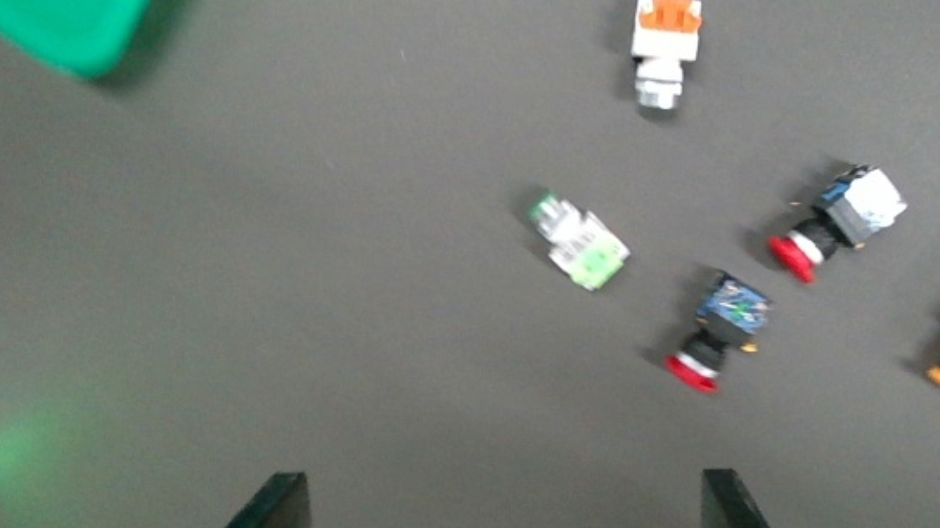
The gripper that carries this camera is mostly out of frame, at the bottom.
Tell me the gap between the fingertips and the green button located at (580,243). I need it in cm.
27.2 centimeters.

